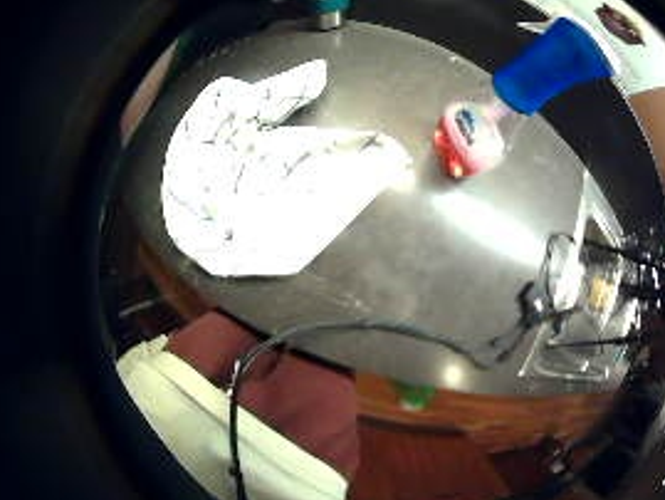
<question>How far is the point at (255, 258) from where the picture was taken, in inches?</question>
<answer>Roughly 11.2 inches.</answer>
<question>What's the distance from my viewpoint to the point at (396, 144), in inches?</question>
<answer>Roughly 9.6 inches.</answer>
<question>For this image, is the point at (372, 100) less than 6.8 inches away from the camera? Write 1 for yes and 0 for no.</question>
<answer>0</answer>
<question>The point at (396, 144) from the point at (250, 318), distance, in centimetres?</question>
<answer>Roughly 33.3 centimetres.</answer>
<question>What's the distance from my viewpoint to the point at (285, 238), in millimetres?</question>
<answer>Roughly 279 millimetres.</answer>
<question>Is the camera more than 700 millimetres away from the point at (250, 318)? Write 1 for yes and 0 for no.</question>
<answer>0</answer>
